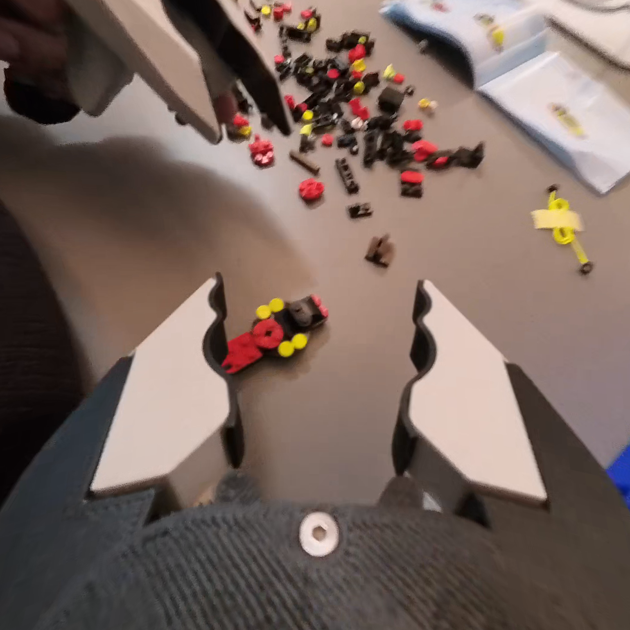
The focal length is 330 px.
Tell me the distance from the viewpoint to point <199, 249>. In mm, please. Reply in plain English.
Maybe 206 millimetres.

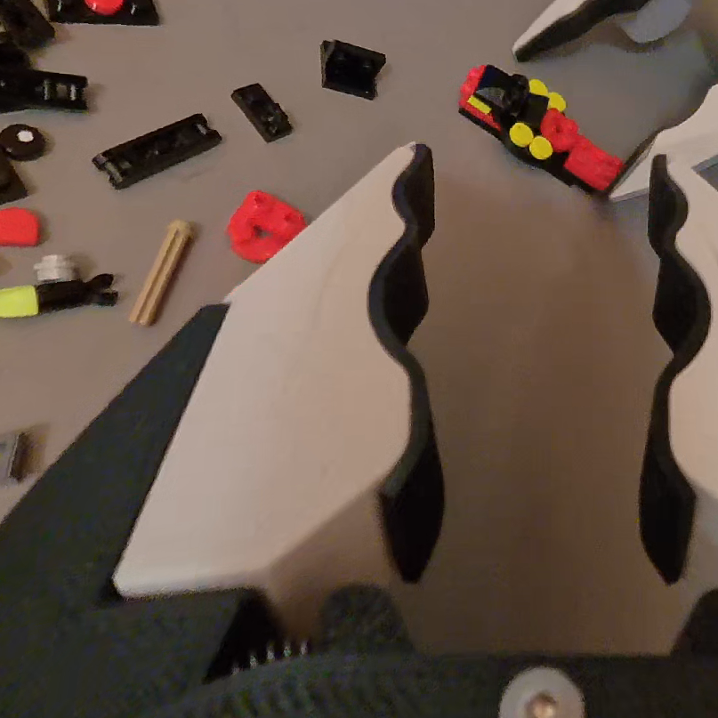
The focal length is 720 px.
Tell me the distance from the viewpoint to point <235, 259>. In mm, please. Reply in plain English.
Maybe 187 millimetres.

